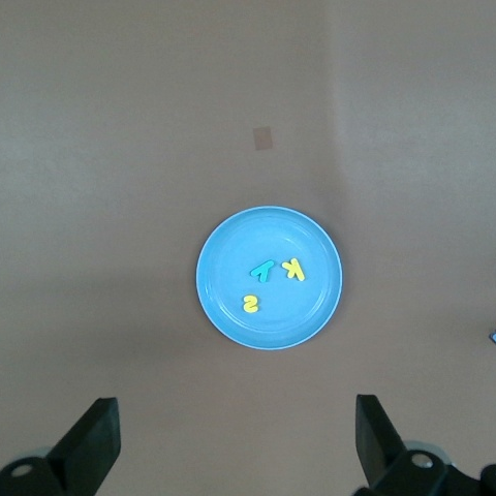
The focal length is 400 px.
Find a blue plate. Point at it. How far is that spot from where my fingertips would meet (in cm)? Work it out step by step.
Where the fingertips would meet: at (239, 403), depth ~ 16.4 cm
Blue plate: at (271, 278), depth ~ 56.1 cm
Forward = object depth - fingertip depth = 56.1 - 16.4 = 39.7 cm
Right of the fingertips ~ 1.9 cm
Down from the fingertips ~ -2.6 cm
Distance = sqrt(forward**2 + right**2 + down**2) = sqrt(39.7**2 + 1.9**2 + (-2.6)**2) = 39.8 cm
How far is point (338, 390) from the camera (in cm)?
58.5
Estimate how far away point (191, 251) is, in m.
0.56
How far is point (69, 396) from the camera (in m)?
0.59
